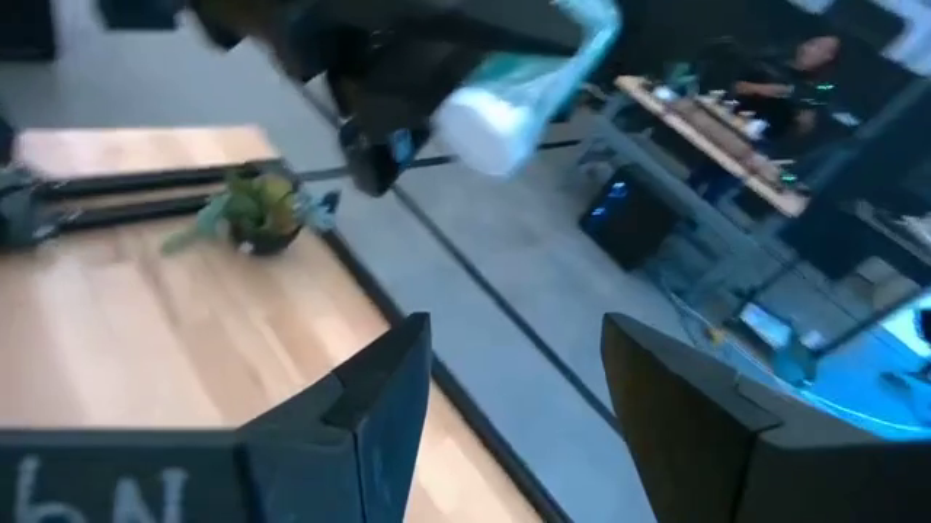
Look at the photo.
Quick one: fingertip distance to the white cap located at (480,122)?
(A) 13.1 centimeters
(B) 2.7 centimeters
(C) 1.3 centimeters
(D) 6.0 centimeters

(D)

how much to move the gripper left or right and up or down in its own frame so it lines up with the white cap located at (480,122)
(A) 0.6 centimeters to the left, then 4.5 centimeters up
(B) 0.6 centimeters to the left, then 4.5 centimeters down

(A)

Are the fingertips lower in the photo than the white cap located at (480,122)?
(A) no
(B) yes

(B)

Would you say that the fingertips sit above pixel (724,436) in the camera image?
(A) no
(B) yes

(B)

